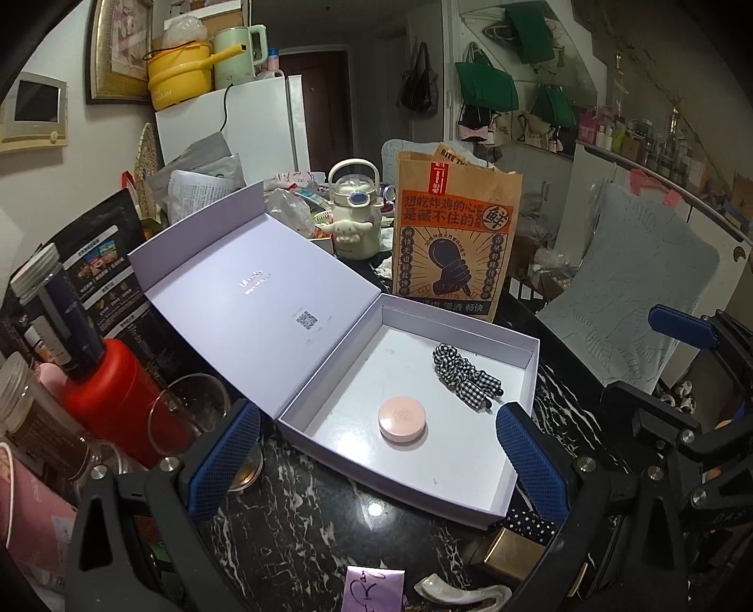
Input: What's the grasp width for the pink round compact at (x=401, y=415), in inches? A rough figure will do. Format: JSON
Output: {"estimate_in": 2}
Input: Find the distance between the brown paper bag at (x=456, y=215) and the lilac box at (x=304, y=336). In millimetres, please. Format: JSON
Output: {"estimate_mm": 223}
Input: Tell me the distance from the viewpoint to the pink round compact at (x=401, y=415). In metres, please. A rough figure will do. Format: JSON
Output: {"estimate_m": 0.29}
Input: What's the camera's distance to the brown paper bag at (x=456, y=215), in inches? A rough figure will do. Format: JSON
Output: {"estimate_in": 12}
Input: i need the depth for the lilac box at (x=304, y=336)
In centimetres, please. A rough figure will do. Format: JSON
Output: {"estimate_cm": 31}
